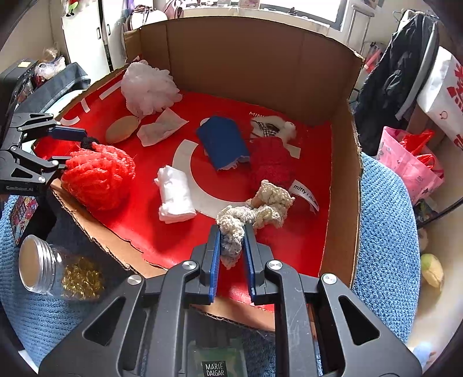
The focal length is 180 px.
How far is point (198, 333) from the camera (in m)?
0.10
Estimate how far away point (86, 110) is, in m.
0.20
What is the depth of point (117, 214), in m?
0.15
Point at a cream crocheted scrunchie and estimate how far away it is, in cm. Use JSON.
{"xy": [255, 212], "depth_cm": 13.3}
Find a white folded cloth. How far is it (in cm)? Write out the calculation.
Pixel: (175, 197)
Edges: (170, 166), (178, 222)
Span in the image = sqrt((178 - 170)^2 + (222 - 166)^2) = 57 px
Real span ≈ 4.9 cm
Depth = focal length * real span / span in the image = 180 * 4.9 / 57 = 15.5 cm
